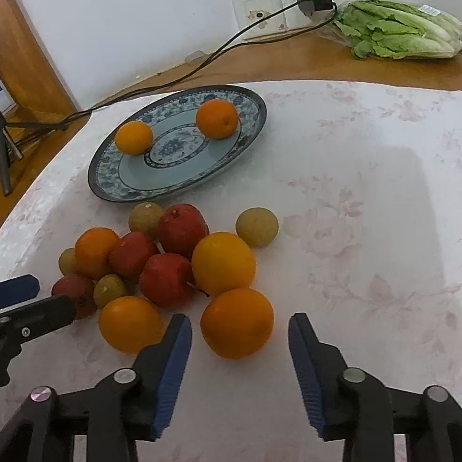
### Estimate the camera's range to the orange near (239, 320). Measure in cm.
12.4 cm.

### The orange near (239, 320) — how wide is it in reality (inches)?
1.4 in.

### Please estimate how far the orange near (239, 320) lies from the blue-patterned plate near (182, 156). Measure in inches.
6.6 in.

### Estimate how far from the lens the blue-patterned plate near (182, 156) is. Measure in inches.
9.5 in.

